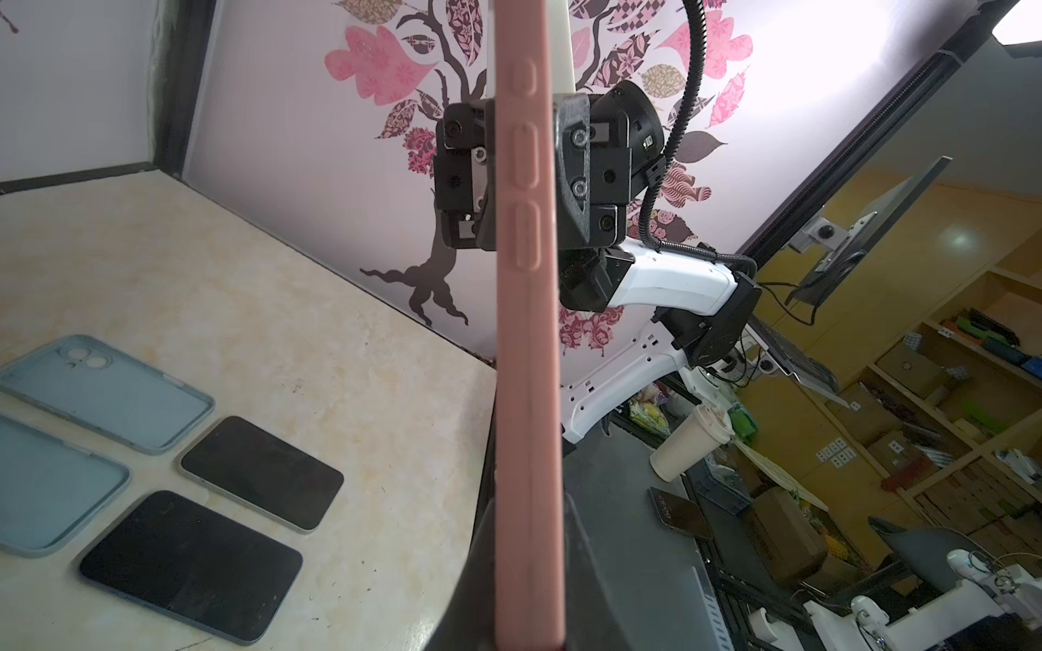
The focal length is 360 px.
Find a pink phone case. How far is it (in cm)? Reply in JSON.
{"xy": [529, 527], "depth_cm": 5.7}
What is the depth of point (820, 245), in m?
0.696
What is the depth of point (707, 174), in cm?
69.4
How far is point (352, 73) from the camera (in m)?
0.643
